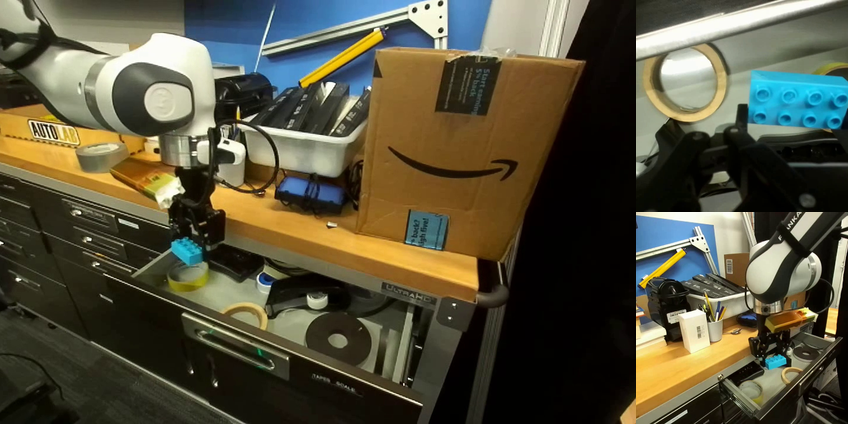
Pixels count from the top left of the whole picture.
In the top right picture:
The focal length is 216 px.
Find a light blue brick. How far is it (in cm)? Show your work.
Pixel: (799, 101)
Endpoints: (799, 126), (802, 74)
Size in the image = sqrt((802 - 799)^2 + (126 - 74)^2) = 52 px
Real size: about 3.7 cm
Distance = focal length * real size / size in the image = 216 * 3.7 / 52 = 15.4 cm
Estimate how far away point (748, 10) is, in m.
0.212
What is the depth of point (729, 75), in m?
0.301
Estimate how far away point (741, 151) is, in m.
0.097
